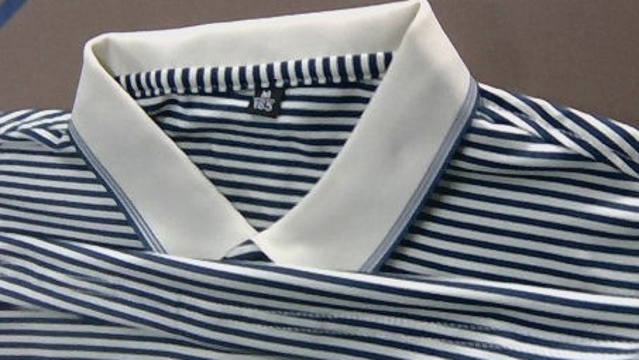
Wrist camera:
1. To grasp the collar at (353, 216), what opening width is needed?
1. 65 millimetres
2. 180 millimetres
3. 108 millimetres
3.
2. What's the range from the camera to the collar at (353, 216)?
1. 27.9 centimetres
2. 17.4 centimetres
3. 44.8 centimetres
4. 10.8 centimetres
1.
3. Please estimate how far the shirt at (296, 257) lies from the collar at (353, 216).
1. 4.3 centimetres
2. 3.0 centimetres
2.
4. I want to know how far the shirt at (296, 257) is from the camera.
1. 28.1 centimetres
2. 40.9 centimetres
1.
